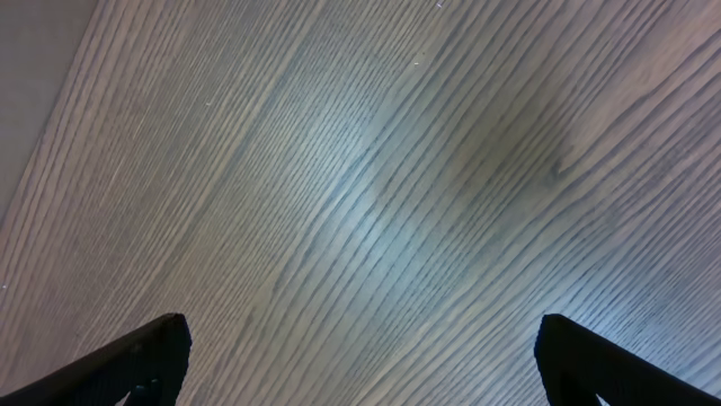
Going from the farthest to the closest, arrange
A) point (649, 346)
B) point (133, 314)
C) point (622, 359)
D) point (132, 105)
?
point (133, 314)
point (132, 105)
point (649, 346)
point (622, 359)

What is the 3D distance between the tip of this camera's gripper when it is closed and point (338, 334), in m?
0.225

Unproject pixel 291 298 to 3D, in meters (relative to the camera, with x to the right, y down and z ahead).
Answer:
(-0.056, 0.082, 0.309)

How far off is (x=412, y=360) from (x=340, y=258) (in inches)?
4.02

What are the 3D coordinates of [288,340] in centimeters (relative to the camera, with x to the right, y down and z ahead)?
(-5.9, 12.0, 31.6)

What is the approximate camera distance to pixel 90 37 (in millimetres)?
305

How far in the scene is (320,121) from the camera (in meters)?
0.281

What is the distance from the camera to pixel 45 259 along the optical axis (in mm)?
351

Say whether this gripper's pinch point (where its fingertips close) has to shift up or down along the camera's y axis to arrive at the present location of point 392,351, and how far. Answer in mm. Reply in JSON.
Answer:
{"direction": "down", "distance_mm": 88}

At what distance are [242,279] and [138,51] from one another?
20.9 centimetres

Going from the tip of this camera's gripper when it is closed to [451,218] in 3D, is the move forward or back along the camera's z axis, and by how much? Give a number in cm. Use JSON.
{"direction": "forward", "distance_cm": 18.0}

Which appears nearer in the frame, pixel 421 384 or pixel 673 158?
pixel 673 158

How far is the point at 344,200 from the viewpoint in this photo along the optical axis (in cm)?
28.7

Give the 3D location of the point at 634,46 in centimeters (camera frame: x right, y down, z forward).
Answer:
(18.1, -10.1, 23.6)

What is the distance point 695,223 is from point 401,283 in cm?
20.5

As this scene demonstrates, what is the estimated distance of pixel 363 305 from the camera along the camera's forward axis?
298mm

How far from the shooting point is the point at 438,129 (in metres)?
0.266

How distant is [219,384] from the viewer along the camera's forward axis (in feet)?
1.104

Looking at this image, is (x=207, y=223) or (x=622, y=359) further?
(x=207, y=223)

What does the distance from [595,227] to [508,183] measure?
0.222 feet

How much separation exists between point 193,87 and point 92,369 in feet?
0.905

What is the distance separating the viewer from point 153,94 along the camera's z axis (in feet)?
0.993

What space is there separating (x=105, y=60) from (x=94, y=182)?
0.351 feet

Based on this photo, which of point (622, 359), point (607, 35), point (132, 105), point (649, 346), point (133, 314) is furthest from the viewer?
point (133, 314)

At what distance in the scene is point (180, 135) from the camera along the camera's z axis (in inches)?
11.98

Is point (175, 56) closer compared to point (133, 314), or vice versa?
point (175, 56)

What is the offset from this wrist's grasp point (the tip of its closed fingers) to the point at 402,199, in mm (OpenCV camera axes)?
(35, -37, 184)
